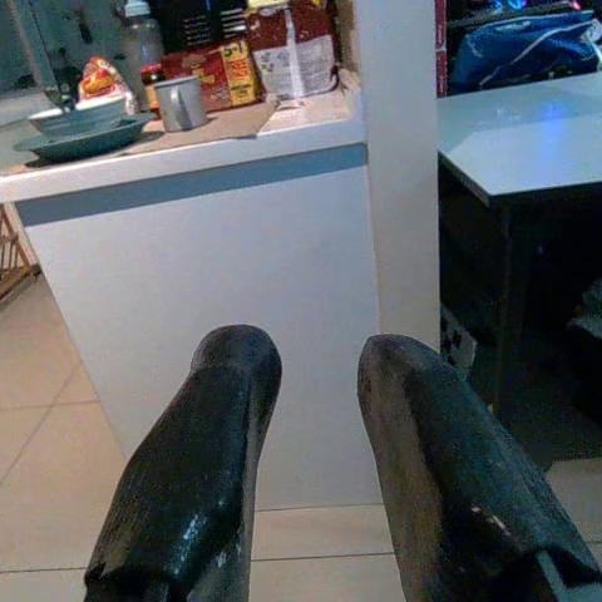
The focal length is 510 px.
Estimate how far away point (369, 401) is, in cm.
9.8
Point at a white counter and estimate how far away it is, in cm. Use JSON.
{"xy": [210, 251], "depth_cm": 79.5}
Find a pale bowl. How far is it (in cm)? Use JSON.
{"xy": [77, 116], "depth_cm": 75.8}
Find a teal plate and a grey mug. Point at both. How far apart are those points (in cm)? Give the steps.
Teal plate: at (84, 139), depth ~ 76.1 cm
Grey mug: at (179, 103), depth ~ 82.1 cm
Difference in the image plane ~ 15.3 cm
Depth difference = 82.1 - 76.1 = 6.0 cm
Total distance = sqrt(difference in the image plane**2 + depth difference**2) = sqrt(15.3**2 + 6.0**2) = 16.4 cm
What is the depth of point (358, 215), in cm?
74.3
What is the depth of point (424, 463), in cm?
6.6
